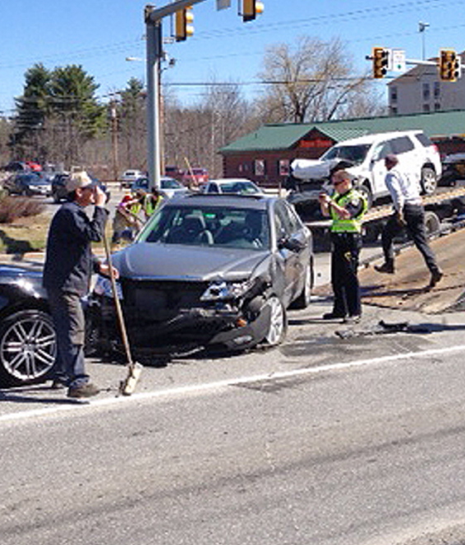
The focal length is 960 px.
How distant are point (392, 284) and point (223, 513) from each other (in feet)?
28.6

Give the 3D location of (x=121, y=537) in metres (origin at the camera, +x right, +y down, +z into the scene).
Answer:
(-0.57, 1.36, 5.03)

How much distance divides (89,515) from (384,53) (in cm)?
2590

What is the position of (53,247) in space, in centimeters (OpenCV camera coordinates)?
(-146, -20, 791)

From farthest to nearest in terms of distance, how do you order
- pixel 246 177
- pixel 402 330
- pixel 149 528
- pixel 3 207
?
pixel 246 177 > pixel 3 207 > pixel 402 330 > pixel 149 528

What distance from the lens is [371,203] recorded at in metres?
23.6

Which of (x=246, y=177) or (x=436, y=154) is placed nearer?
(x=436, y=154)

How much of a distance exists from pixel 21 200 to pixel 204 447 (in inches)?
793

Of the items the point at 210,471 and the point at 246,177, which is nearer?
the point at 210,471

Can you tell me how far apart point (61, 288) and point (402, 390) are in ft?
9.79

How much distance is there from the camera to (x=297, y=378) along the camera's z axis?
8654 millimetres

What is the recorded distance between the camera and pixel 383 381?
27.9 feet

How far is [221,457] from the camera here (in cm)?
634

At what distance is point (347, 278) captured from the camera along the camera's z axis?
11.6 meters

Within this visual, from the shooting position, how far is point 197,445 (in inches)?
261

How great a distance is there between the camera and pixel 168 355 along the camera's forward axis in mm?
9412

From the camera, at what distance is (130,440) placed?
6.77 meters

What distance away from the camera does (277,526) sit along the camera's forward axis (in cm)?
515

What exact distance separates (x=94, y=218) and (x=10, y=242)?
14.2m

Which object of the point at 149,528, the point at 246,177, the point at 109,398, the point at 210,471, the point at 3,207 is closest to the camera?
the point at 149,528

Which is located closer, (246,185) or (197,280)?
(197,280)

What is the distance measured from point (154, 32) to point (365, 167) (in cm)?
632

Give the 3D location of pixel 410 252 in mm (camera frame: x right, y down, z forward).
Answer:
(2869, -317, 15421)
